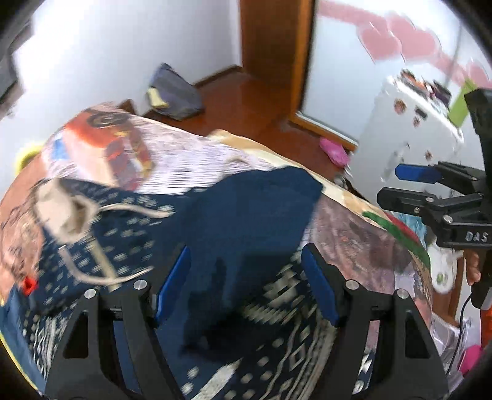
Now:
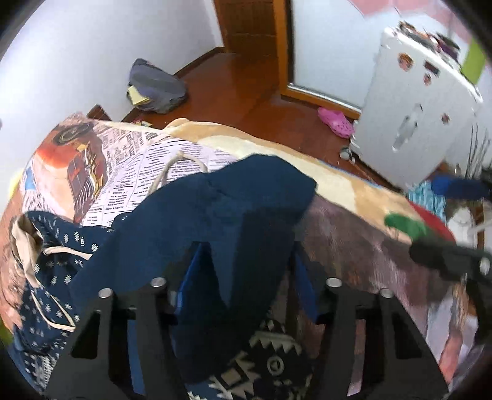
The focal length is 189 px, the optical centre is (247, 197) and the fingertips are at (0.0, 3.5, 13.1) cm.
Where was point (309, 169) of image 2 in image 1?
[318, 180]
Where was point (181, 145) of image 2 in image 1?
[232, 150]
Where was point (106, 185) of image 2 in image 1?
[158, 168]
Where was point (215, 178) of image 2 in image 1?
[268, 173]
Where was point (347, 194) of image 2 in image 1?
[339, 196]
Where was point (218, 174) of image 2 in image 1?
[269, 171]
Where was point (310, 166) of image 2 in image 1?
[318, 179]
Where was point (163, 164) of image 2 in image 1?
[221, 160]
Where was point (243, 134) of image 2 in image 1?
[271, 151]
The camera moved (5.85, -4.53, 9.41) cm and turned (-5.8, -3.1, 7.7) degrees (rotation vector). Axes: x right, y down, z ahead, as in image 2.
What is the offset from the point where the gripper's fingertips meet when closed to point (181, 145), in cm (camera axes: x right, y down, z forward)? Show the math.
In image 1: (232, 150)
Lens distortion: too large to triangulate
Estimated depth ~ 21.3 cm
Right of the camera ~ -7.9 cm
Down from the camera ~ -6.4 cm
From the fingertips = (right, down, depth) - fingertips = (-7.9, -6.4, 21.3) - (0.0, 3.5, 13.1) = (-7.9, -9.9, 8.2) cm
Is that point where the fingertips would close? no
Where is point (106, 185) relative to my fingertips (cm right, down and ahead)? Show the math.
In image 1: (158, 168)
Lens distortion: too large to triangulate
Estimated depth ~ 22.2 cm
Right of the camera ~ -20.8 cm
Down from the camera ~ -1.8 cm
From the fingertips = (right, down, depth) - fingertips = (-20.8, -1.8, 22.2) - (0.0, 3.5, 13.1) = (-20.8, -5.3, 9.1) cm
Is that point where the fingertips would close? no
